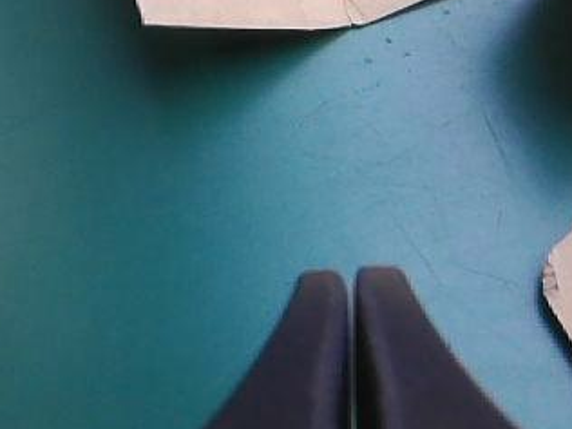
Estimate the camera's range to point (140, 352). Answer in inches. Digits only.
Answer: 13.0
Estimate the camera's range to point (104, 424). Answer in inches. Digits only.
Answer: 12.7
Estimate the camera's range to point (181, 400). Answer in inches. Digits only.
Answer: 12.7
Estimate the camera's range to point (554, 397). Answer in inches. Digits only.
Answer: 12.2
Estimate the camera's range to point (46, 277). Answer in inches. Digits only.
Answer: 13.6
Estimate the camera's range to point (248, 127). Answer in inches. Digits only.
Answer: 14.3
